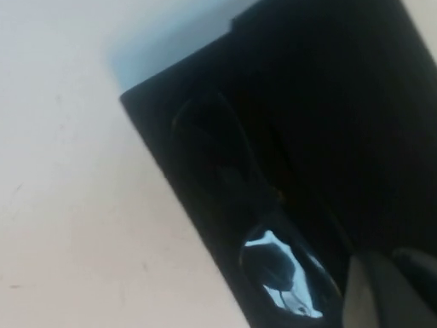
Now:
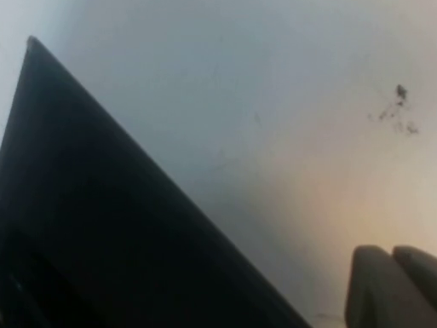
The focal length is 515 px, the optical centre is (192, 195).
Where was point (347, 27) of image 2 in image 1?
out of view
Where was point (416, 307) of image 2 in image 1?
on the gripper
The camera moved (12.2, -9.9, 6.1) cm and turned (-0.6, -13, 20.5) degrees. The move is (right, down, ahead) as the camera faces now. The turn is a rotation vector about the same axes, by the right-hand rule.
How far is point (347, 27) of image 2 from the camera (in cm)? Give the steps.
Same point in image 1: out of view, so can't triangulate
Depth by eye ≈ 17.6 cm
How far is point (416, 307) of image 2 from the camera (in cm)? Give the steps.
Same point in image 1: it moves with the camera, so can't triangulate
Depth by eye ≈ 9.1 cm
